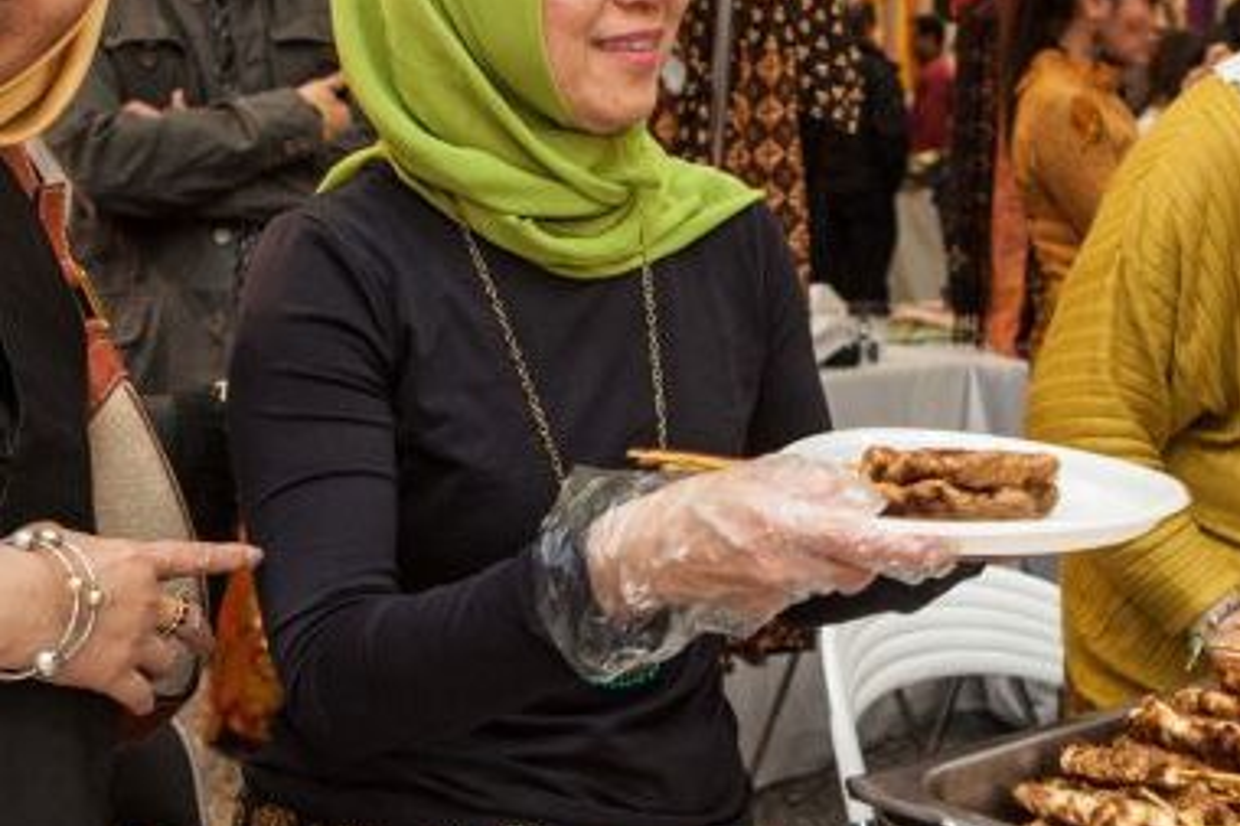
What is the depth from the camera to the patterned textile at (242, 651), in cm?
249.4
